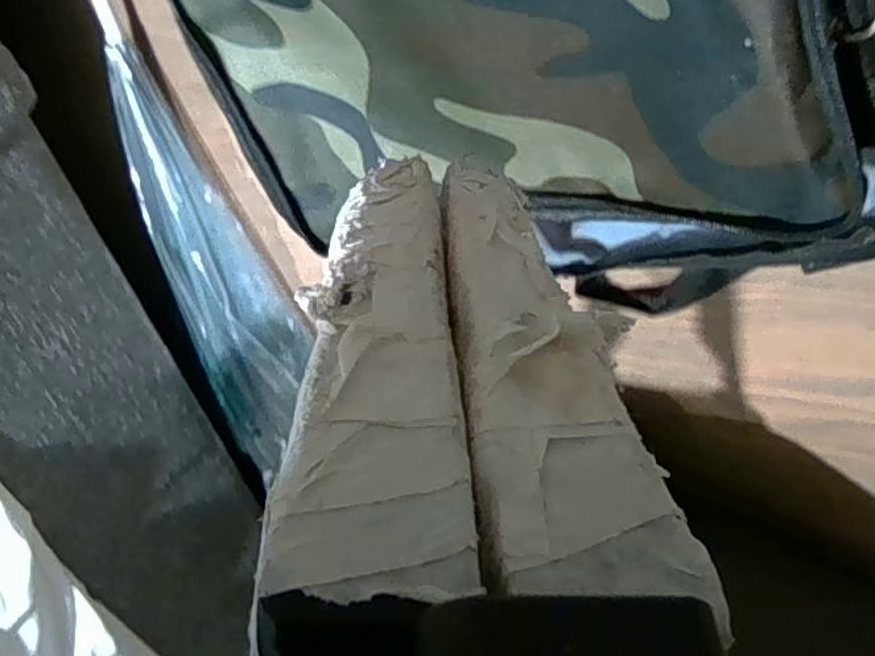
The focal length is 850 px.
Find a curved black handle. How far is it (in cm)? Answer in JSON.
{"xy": [655, 300], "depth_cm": 62.3}
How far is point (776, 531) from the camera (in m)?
0.708
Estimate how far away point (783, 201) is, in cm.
33.1
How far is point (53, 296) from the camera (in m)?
0.806
